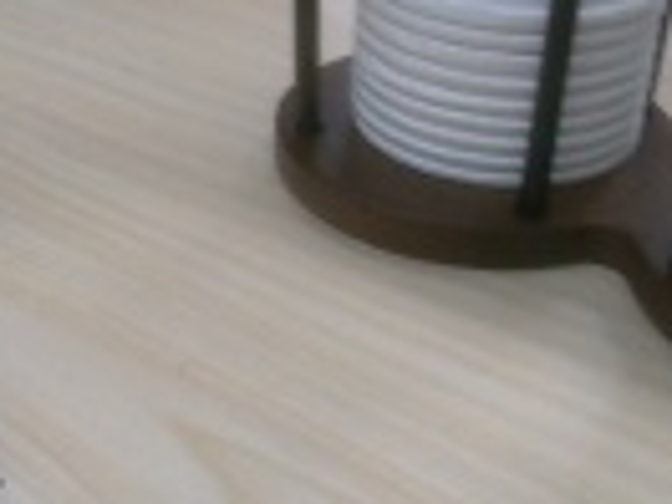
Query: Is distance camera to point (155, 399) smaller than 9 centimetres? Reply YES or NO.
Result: NO
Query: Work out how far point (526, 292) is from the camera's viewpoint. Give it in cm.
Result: 25.4 centimetres
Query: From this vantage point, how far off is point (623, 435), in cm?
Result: 21.8 centimetres
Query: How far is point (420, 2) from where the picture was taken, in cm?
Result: 25.4 centimetres
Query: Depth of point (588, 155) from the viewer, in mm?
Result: 268 millimetres
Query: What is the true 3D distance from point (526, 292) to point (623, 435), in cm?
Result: 4.6 centimetres
